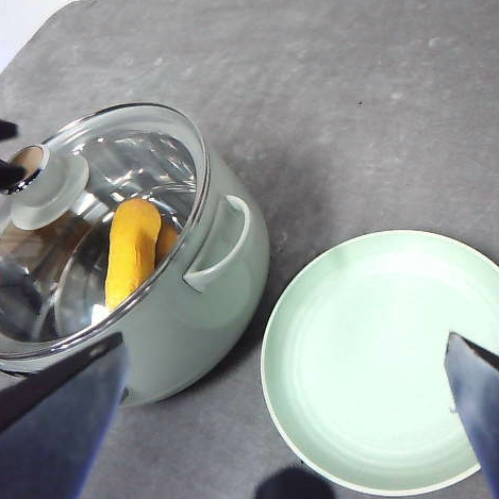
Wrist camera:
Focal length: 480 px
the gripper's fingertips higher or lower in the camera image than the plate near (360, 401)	higher
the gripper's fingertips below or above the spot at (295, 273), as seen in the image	below
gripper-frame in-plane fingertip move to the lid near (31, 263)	23.6 cm left, then 9.9 cm down
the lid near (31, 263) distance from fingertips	39.2 cm
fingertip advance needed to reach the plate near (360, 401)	18.2 cm
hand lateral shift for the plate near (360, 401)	5.6 cm right
